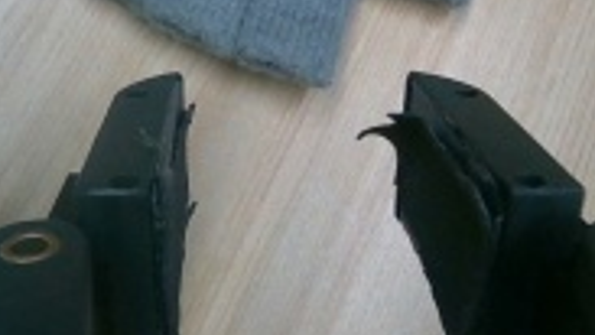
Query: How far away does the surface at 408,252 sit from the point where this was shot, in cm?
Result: ~17.5 cm
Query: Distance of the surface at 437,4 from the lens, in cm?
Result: ~19.3 cm
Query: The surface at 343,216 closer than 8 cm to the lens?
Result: no
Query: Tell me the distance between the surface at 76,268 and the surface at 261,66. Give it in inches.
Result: ~4.3 in
